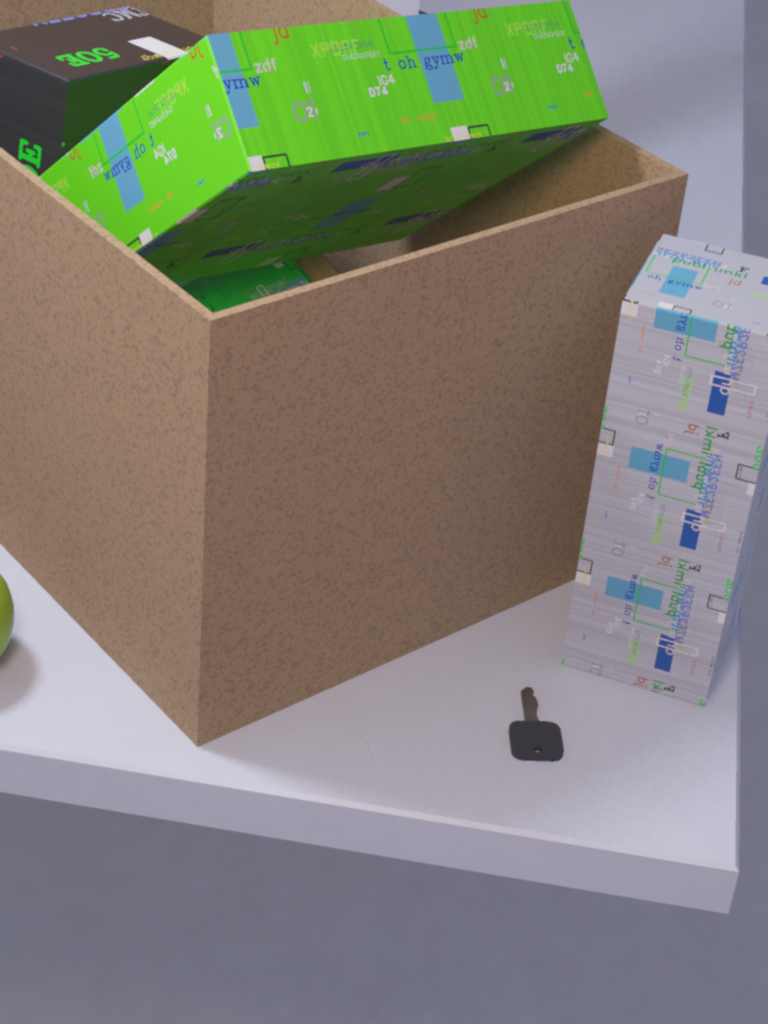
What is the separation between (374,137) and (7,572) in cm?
30.4

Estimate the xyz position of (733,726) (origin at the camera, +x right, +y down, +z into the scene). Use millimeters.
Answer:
(163, 100, 916)

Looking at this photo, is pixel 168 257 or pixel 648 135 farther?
pixel 648 135

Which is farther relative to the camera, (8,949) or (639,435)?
(8,949)

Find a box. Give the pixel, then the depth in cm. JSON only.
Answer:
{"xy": [329, 134], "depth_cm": 79.6}

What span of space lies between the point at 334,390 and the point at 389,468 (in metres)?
0.062

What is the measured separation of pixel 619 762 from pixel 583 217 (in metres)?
0.246

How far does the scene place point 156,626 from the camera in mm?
871

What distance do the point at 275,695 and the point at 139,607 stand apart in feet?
0.243

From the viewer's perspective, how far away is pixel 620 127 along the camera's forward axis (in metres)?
1.457

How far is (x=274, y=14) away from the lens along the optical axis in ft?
3.609

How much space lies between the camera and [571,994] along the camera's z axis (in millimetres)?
1870

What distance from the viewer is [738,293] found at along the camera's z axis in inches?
32.95

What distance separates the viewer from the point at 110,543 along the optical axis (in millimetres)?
882

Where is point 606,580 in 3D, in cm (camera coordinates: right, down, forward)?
(10.3, 3.2, 90.6)

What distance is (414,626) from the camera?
933 millimetres

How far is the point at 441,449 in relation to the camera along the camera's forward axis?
87.7 centimetres
